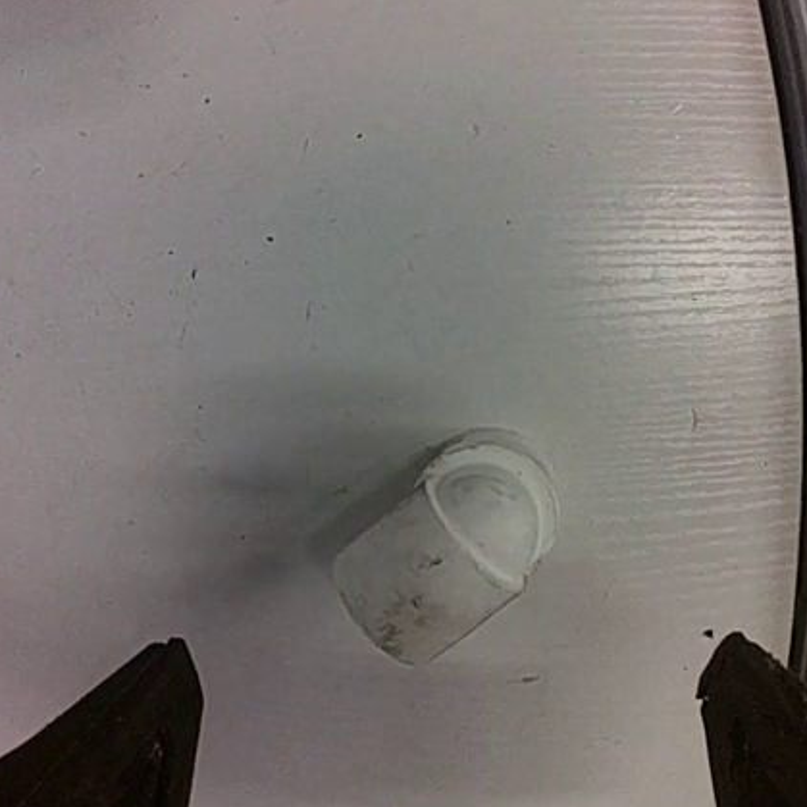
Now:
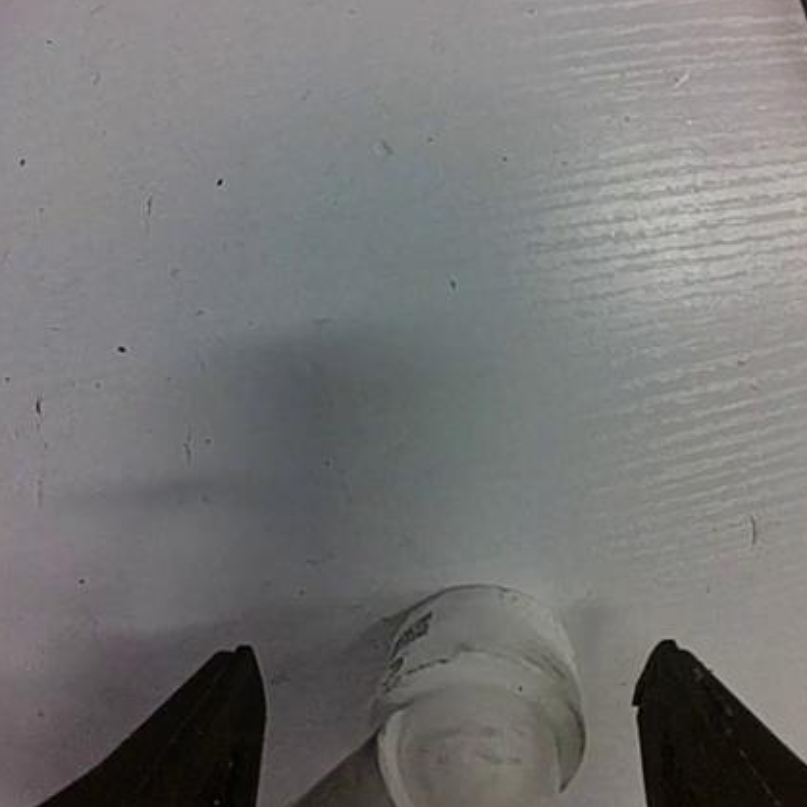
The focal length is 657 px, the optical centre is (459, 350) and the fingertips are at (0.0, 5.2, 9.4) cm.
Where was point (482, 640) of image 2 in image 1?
[497, 442]
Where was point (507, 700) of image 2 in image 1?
[510, 474]
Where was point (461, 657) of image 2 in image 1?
[483, 446]
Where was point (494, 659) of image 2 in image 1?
[504, 450]
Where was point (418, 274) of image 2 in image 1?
[487, 213]
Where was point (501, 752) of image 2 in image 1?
[504, 490]
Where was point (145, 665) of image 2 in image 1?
[239, 476]
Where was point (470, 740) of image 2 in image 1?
[485, 481]
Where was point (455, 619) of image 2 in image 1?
[480, 436]
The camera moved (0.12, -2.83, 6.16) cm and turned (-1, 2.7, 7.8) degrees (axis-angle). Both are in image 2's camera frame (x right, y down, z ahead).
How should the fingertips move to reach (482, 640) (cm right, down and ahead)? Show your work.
Same point in image 1: (497, 442)
Lens distortion: large, but it has little effect on this depth
Corrected for the turn = (497, 442) rotated by (1, -2.7, -7.8) degrees = (477, 426)
Parallax in y = 426 − 640 = -214 px
Pixels from centre = 426 − 350 = 76 px
Depth = (focal length × move down − pixels from centre × move ahead) / parallax = (657 × (-2.83) − 76 × 6.16) / (-214) = (-1859.31 − 468.16) / (-214) = -2327.47 / (-214) = 10.9 cm
Right of the camera ≈ 0.4 cm
Down from the camera ≈ 5.1 cm
From the fingertips = (right, down, depth) − fingertips = (0.4, 5.1, 10.9) − (0.0, 5.2, 9.4) = (0.4, -0.1, 1.5) cm
Between the fingers? maybe
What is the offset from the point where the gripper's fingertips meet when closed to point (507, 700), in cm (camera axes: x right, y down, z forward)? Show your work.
Same point in image 1: (510, 474)
Lens distortion: too large to triangulate
Estimated depth ≈ 8.9 cm
Right of the camera ≈ 0.7 cm
Down from the camera ≈ 5.3 cm
From the fingertips = (right, down, depth) − fingertips = (0.7, 5.3, 8.9) − (0.0, 5.2, 9.4) = (0.7, 0.1, -0.5) cm
Between the fingers? yes
